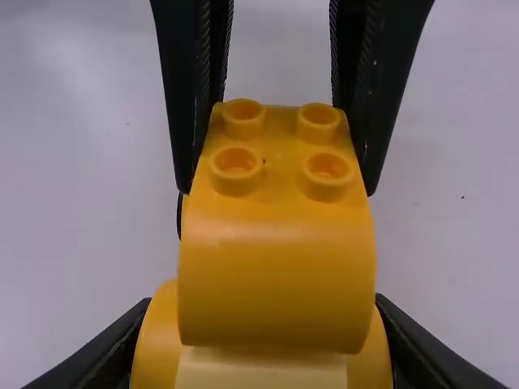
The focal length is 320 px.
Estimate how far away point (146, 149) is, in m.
0.157
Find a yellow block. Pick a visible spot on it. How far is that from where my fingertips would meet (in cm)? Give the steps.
Where the fingertips would meet: at (262, 314), depth ≈ 9.5 cm
Yellow block: at (276, 269), depth ≈ 5.6 cm
Ahead = object depth − fingertip depth = 5.6 − 9.5 = -3.9 cm
Right of the fingertips ≈ 0.2 cm
Down from the fingertips ≈ -2.2 cm
Distance = √(ahead² + right² + down²) = √((-3.9)² + 0.2² + (-2.2)²) = 4.5 cm
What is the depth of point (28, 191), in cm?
13.8
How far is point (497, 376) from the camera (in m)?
0.094
